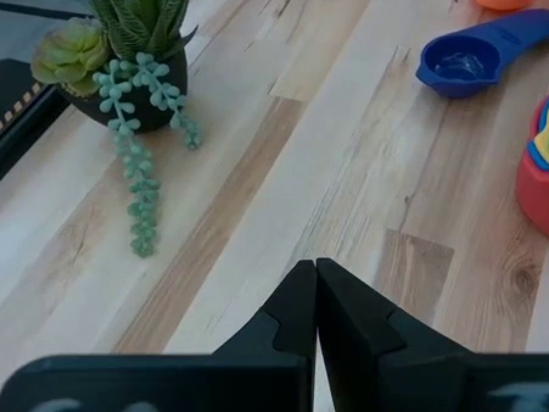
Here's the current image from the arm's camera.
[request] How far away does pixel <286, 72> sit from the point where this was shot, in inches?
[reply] 13.2 in
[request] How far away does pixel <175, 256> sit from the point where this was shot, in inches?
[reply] 10.4 in
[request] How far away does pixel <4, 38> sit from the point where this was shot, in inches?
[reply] 91.3 in
